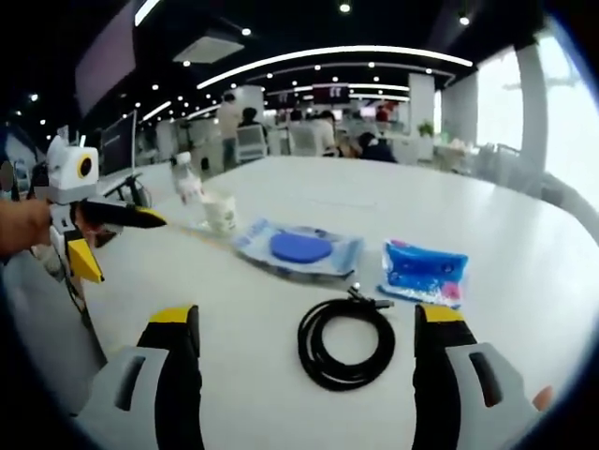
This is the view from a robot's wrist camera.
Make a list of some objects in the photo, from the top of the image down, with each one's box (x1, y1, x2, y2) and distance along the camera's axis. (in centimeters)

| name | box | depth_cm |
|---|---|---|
| green potted plant | [417, 121, 434, 138] | 269.1 |
| white office chair | [235, 125, 268, 164] | 272.1 |
| white office chair | [289, 125, 325, 157] | 258.1 |
| plastic bottle | [170, 152, 205, 226] | 38.0 |
| white paper cup | [202, 191, 237, 233] | 35.2 |
| blue wet wipes package | [233, 218, 363, 278] | 32.0 |
| blue wet wipes package | [378, 240, 468, 308] | 25.1 |
| coiled black cable | [298, 288, 395, 392] | 14.8 |

